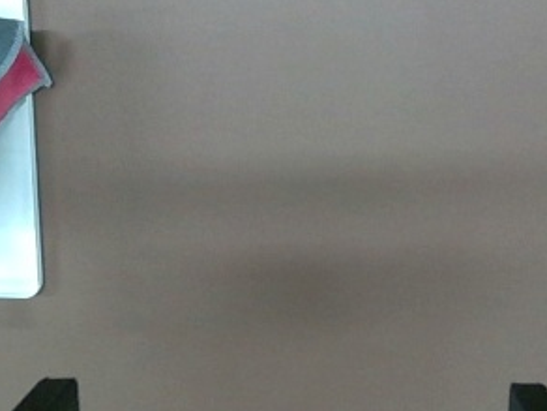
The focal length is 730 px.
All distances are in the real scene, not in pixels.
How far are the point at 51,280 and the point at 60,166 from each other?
9.2 centimetres

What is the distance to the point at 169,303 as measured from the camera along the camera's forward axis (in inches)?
23.37

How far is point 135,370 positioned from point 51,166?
0.18 meters

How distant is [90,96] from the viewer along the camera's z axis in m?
0.56

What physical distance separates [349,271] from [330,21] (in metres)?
0.19

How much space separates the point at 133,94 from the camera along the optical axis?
0.56 m

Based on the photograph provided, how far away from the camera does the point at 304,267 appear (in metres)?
0.58

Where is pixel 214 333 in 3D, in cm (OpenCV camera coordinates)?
(-4.5, 9.9, 59.6)

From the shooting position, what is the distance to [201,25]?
537mm

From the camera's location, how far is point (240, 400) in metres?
0.61

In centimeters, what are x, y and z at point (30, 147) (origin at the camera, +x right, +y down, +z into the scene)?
(-18.2, -4.5, 56.6)

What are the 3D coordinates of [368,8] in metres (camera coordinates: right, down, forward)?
(0.070, -0.146, 0.522)

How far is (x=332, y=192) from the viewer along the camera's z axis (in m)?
0.56

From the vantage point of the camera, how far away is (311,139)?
55.0 cm

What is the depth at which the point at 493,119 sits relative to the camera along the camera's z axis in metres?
0.53

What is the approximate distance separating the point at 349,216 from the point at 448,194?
0.257ft

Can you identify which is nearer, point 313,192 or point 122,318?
point 313,192

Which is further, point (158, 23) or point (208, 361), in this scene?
point (208, 361)

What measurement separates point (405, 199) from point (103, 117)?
0.24 meters

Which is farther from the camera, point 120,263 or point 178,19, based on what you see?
point 120,263

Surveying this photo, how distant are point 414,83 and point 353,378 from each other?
23.9cm
